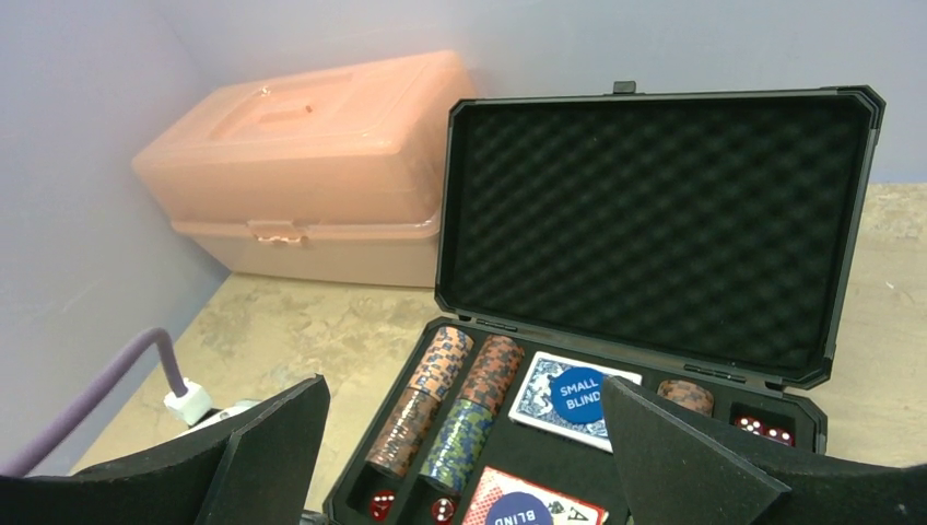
the case at (291,174) camera distance (cm)	50
the die at (380,503) camera distance (cm)	38
the lid at (652,212) camera distance (cm)	40
the case at (291,174) width estimate (cm)	27
